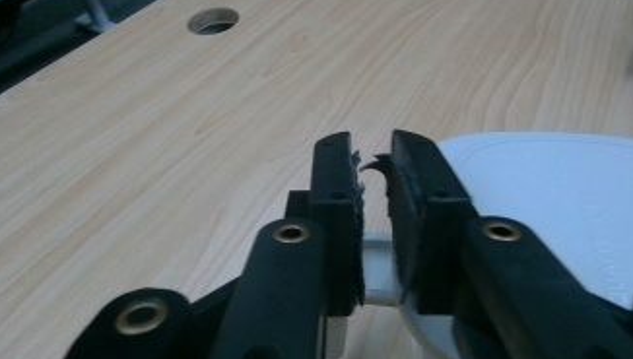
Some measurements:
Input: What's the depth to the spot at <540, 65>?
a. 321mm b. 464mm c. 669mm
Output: a.
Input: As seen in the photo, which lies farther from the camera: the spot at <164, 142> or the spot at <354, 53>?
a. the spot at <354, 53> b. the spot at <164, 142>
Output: a.
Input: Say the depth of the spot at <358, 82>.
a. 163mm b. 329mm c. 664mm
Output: b.
